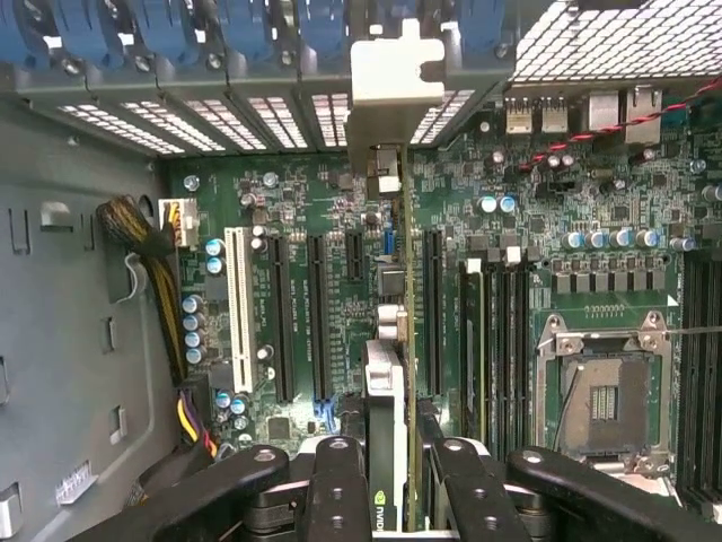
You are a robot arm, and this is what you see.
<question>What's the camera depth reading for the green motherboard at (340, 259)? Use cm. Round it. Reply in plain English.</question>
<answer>24 centimetres, roughly.</answer>
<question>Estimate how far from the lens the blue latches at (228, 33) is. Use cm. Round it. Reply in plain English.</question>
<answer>Maybe 11 centimetres.</answer>
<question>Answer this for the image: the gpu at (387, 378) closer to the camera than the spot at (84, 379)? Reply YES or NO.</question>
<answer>YES</answer>
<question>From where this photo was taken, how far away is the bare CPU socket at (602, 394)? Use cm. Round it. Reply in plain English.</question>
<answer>Around 25 centimetres.</answer>
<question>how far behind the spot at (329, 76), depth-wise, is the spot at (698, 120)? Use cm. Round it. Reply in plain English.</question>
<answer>Around 11 centimetres, I think.</answer>
